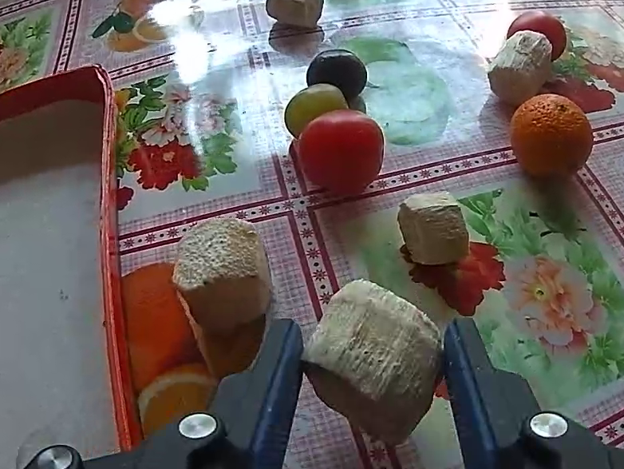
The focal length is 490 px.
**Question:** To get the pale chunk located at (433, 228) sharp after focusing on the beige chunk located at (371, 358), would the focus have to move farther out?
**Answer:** yes

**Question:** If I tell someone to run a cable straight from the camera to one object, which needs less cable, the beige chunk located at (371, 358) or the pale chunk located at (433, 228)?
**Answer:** the beige chunk

